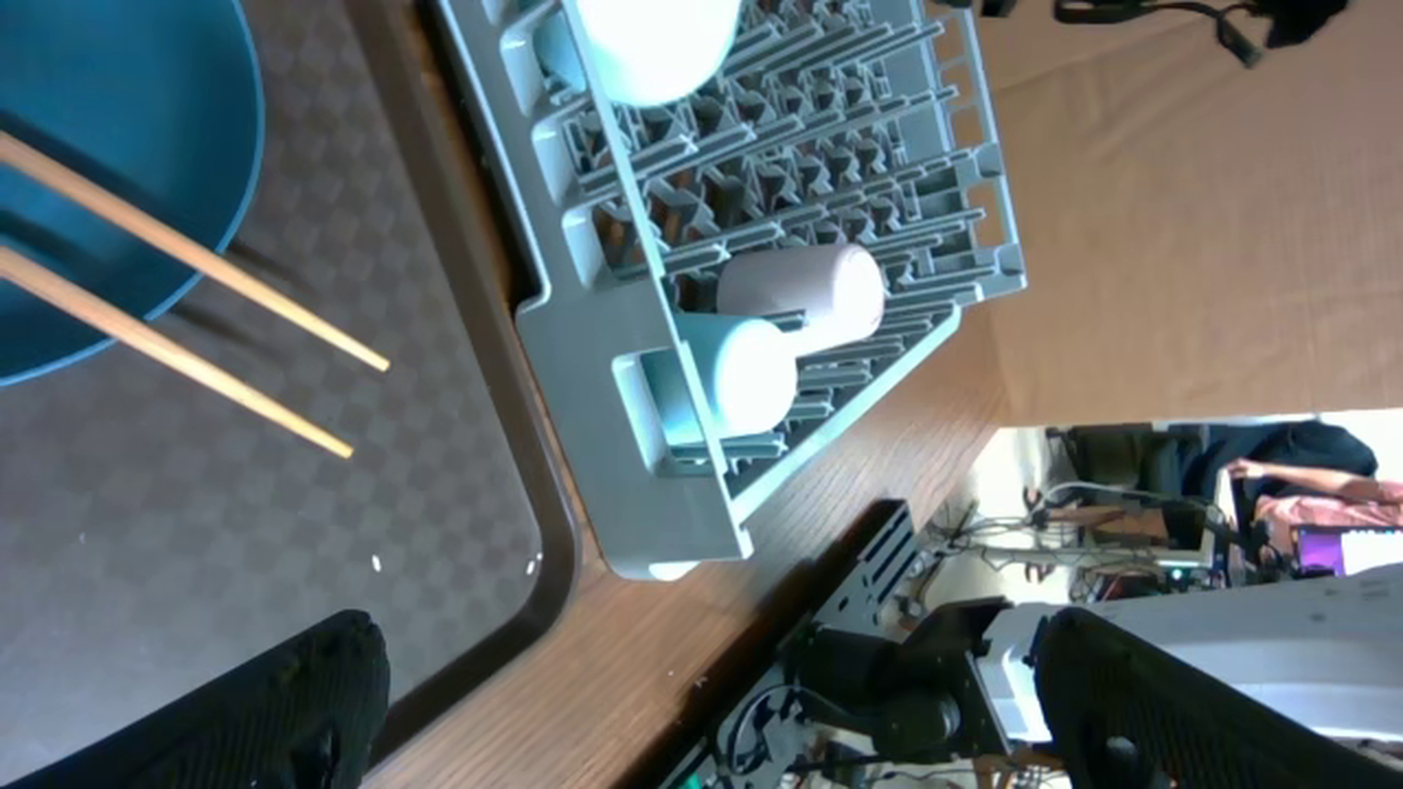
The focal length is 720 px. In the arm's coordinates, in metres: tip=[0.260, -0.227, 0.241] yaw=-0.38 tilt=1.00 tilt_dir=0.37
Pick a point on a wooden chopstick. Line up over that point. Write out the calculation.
Wooden chopstick: pixel (31, 163)
Spot straight below the gripper: (185, 552)
Gap right in the image ≈ -0.058 m
Gap up in the image ≈ 0.113 m
Image right, in the arm's axes = (cos(yaw), sin(yaw)) = (cos(-0.38), sin(-0.38)) = (0.929, -0.371)
Image up, in the arm's axes = (-sin(yaw), cos(yaw)) = (0.371, 0.929)
Move = gap right · image right + gap up · image up = -0.058 · (0.929, -0.371) + 0.113 · (0.371, 0.929) = (-0.012, 0.126) m
Target = tip + move = (0.260, -0.227) + (-0.012, 0.126) = (0.248, -0.101) m
Distance to move = √((-0.012)² + 0.126²) = 0.127 m
Already lined up (within 0.02 m)? 0.127 ≥ 0.02, so no
